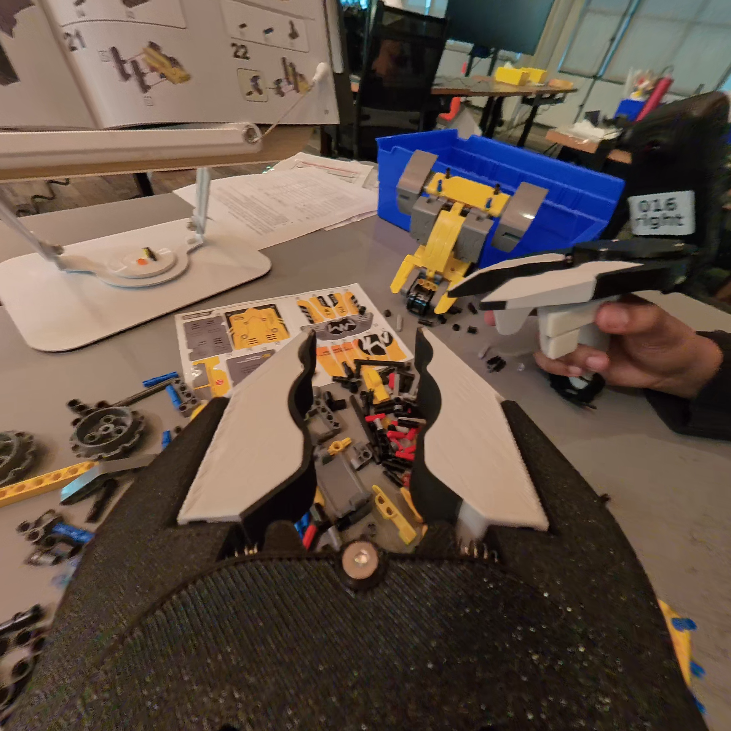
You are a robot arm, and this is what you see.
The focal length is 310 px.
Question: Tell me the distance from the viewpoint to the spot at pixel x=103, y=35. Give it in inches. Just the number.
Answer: 6.7

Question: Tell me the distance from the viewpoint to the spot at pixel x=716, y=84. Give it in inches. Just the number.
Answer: 154.7

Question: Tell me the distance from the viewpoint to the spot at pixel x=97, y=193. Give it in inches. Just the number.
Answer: 77.3

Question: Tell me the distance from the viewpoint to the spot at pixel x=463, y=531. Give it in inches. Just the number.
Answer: 2.6

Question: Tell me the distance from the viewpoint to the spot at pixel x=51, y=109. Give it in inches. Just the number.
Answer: 6.8

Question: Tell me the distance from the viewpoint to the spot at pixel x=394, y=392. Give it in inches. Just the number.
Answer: 10.1

